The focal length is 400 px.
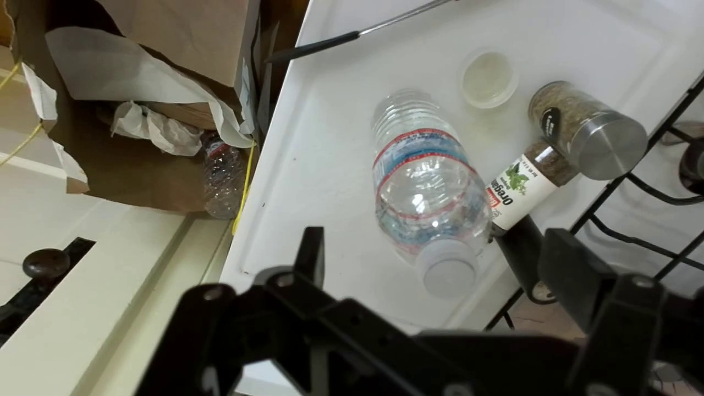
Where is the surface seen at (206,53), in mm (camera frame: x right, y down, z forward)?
(-163, -161, 446)

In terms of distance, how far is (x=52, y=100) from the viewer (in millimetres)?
418

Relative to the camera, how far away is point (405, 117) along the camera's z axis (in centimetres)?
27.5

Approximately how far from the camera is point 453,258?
17.6 centimetres

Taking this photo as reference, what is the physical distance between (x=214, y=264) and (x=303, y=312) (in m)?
0.572

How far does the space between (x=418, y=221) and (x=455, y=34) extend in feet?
0.601

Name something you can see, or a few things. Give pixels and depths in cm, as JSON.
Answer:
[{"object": "oregano jar", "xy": [519, 190], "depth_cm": 34.1}, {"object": "bottle", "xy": [423, 181], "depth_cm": 20.8}, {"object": "small round lid", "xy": [488, 80], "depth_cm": 32.4}]

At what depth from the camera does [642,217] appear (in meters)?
0.455

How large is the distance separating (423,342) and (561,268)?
79mm

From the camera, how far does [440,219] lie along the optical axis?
0.654 feet

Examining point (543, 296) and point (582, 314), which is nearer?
point (582, 314)

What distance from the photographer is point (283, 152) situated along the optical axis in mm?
368

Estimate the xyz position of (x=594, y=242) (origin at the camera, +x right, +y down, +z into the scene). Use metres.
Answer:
(0.282, 0.051, 0.475)

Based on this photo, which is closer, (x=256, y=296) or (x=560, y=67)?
(x=256, y=296)

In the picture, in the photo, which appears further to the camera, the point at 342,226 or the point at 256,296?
the point at 342,226

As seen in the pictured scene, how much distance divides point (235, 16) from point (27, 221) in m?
0.570

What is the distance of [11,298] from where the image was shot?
1.952ft

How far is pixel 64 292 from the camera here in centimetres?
49.7
